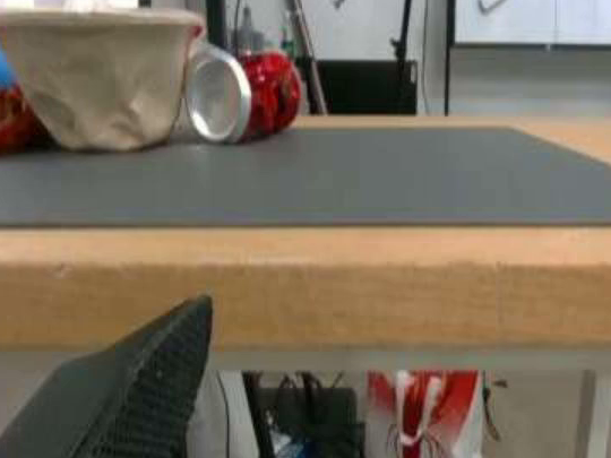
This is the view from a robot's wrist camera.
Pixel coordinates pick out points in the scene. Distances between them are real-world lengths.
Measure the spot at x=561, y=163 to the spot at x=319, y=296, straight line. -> 8.3 in
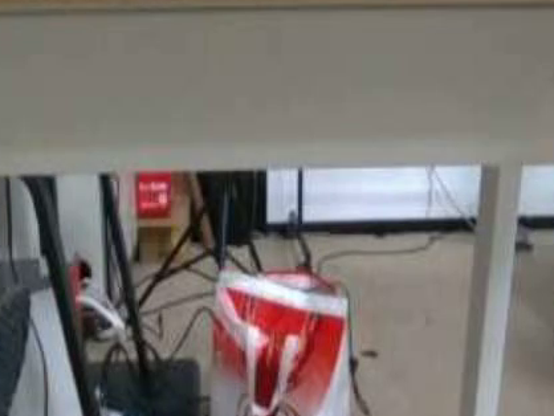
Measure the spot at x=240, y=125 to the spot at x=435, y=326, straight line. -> 78.1 in
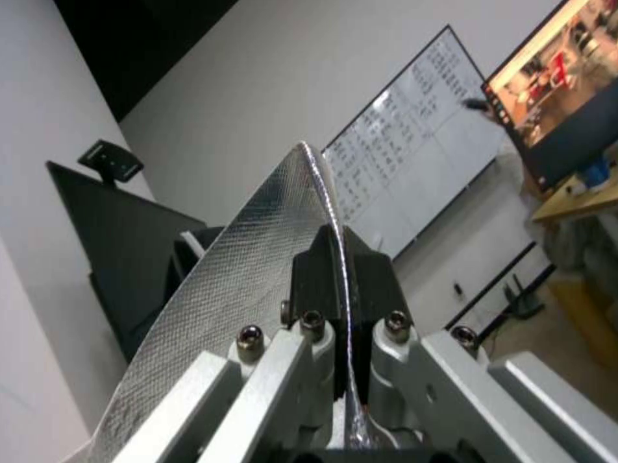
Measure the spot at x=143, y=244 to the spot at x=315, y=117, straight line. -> 78.3 in
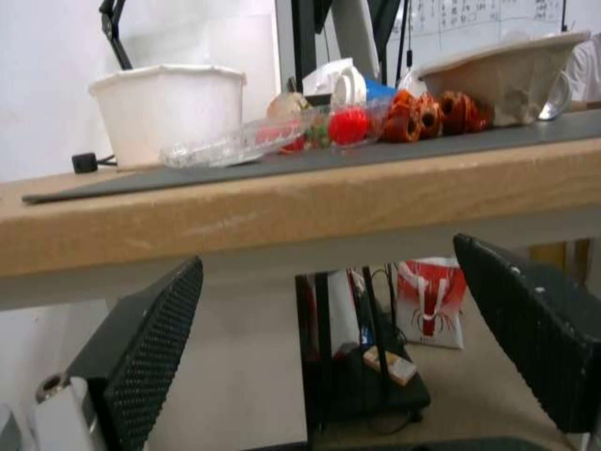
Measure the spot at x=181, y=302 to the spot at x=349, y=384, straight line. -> 42.8 in
